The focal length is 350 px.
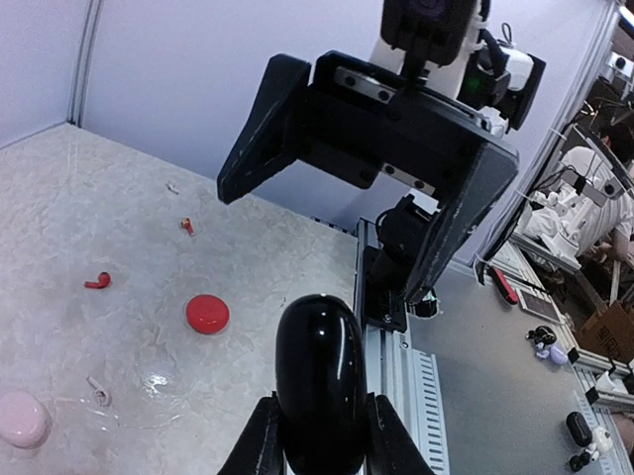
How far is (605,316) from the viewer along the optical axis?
218.4cm

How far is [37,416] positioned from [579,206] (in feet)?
4.973

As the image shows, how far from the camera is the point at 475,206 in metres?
0.136

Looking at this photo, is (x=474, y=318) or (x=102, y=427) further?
(x=474, y=318)

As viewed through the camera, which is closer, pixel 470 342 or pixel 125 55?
pixel 470 342

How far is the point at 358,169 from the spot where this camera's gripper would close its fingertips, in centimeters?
13.5

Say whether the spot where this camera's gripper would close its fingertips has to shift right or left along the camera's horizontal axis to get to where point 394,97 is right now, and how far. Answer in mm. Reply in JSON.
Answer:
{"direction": "right", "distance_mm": 35}

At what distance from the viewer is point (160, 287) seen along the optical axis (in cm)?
38.8

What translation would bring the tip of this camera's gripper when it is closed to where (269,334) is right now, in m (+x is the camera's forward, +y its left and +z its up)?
(0.302, 0.057, -0.062)

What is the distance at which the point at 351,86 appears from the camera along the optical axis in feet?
0.565

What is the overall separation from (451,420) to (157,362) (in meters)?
0.344

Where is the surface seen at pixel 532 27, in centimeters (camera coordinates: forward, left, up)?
(49.6, -41.0, 40.4)

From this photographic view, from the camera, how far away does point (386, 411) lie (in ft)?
0.259

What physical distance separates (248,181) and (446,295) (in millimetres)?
540

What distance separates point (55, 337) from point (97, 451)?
126 millimetres

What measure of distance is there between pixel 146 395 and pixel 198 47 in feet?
2.045

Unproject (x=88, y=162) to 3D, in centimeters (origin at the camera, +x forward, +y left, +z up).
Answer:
(53.6, 42.0, 13.8)

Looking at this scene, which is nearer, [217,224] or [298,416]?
[298,416]

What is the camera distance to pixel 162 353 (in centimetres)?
31.7

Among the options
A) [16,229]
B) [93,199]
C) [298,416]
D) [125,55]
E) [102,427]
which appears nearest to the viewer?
[298,416]

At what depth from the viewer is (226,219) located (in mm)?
561

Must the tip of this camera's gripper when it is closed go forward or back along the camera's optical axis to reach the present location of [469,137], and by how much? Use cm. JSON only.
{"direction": "forward", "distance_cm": 5.5}

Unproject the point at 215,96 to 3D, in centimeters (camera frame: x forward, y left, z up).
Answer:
(64.8, 20.7, 28.6)

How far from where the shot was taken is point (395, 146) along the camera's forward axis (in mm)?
177

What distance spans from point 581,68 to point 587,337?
2817 mm

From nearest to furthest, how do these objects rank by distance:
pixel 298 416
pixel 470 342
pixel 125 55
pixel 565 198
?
1. pixel 298 416
2. pixel 470 342
3. pixel 125 55
4. pixel 565 198

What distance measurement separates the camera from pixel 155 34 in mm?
589
